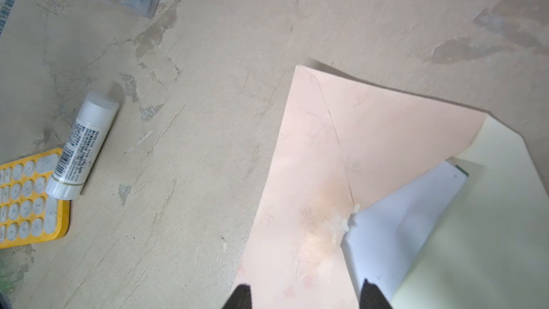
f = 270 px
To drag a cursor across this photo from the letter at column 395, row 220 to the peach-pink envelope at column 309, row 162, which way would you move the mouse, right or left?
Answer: left
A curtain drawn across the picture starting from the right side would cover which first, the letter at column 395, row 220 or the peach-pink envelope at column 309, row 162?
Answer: the letter
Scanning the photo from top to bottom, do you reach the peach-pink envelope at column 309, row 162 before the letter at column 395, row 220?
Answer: yes
